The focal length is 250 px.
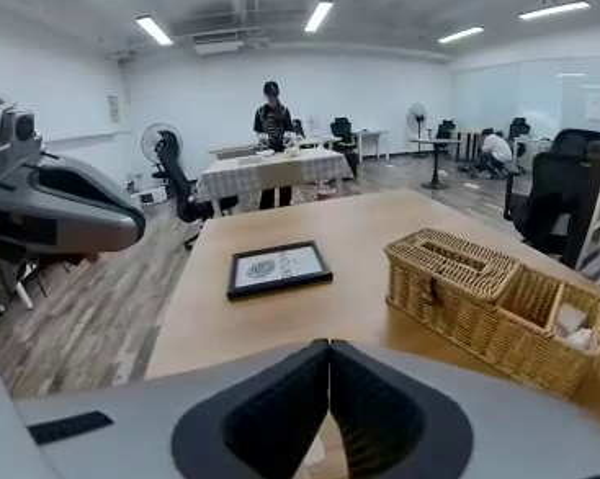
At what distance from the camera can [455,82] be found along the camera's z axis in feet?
17.492

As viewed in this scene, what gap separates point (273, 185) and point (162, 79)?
15.832ft

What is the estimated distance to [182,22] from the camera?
3.653 m

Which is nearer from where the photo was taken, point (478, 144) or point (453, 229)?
point (453, 229)

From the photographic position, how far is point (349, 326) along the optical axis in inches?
14.73

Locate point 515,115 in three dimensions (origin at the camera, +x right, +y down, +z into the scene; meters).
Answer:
(4.749, -2.755, 3.883)

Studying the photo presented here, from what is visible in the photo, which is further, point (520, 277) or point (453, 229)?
point (453, 229)

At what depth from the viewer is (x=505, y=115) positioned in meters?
4.135

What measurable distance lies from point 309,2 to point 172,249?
518.1cm

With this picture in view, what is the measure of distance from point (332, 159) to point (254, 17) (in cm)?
436.3

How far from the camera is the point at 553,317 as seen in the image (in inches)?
7.83

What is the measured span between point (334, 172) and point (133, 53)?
18.479ft

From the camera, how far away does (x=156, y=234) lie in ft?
10.244

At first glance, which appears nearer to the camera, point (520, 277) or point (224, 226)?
point (520, 277)

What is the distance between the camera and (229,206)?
2401 mm

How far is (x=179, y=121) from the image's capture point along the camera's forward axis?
5009mm

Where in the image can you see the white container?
[313, 456]

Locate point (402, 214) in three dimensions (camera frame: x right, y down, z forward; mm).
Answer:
(329, -77, 743)
